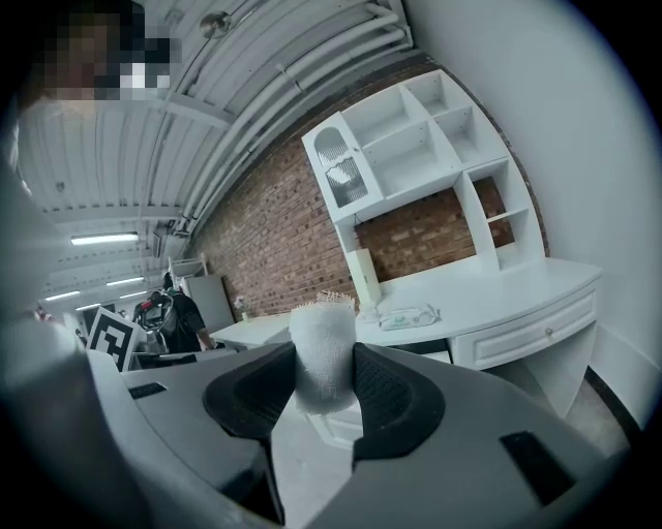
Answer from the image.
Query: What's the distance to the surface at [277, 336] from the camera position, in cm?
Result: 93.5cm from the camera.
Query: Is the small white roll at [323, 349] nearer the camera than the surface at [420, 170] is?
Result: yes
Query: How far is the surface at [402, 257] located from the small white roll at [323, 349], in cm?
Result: Straight line: 103.4cm.
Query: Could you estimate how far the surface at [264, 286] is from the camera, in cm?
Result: It's 166.3cm away.
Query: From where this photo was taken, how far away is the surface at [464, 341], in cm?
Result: Roughly 33.1cm from the viewpoint.
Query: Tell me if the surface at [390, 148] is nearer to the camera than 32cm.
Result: no
